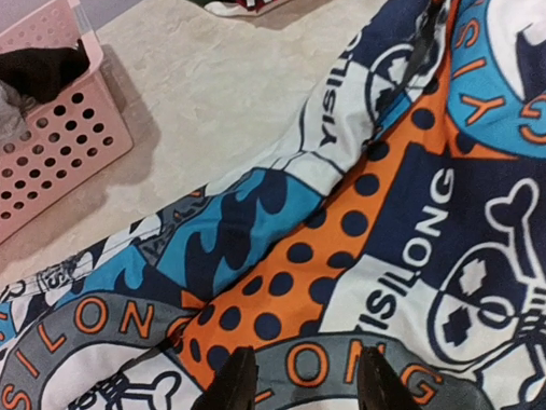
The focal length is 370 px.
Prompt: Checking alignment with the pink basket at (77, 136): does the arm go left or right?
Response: The pink basket at (77, 136)? left.

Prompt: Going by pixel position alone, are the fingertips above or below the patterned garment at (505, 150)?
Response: The fingertips appear below the patterned garment at (505, 150) in the photo.

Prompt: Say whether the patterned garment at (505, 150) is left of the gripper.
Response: No

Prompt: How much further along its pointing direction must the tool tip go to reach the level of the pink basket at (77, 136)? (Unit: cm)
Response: Around 15.0 cm forward.

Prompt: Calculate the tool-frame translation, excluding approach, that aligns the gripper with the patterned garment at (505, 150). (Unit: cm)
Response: You'd move 7.5 cm right and 4.3 cm up.

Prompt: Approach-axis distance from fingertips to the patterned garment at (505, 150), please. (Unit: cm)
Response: 5.6 cm or so.

